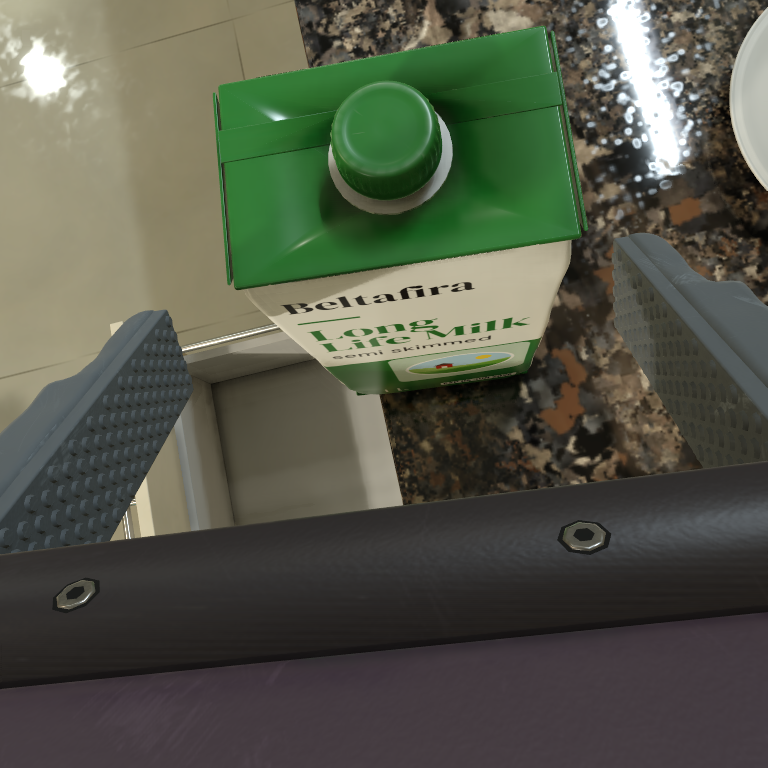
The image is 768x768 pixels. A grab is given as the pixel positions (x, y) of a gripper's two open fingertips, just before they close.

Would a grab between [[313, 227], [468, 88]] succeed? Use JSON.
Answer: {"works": true}

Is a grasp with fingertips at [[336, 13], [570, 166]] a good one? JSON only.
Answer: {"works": false, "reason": "slips"}

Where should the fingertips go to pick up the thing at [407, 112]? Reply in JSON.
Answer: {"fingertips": [[294, 181], [485, 126]]}

